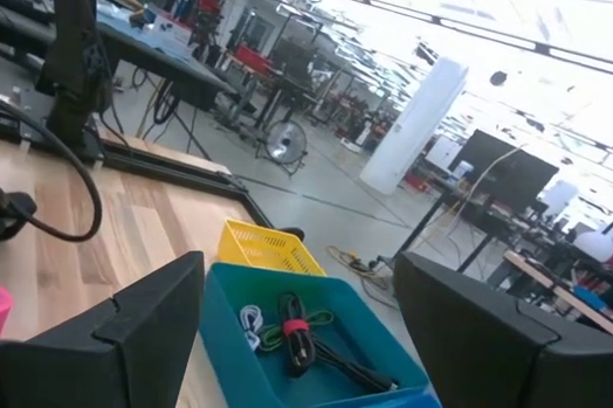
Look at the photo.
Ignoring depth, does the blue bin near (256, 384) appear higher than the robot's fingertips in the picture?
No.

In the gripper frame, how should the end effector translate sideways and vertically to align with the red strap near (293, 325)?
2.3 centimeters to the right, then 25.3 centimeters down.

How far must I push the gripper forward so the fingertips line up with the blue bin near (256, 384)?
Approximately 15.8 centimeters.

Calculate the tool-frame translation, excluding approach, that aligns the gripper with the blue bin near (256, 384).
1.8 centimeters to the left, then 21.1 centimeters down.

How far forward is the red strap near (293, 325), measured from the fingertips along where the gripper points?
Approximately 28.8 centimeters.

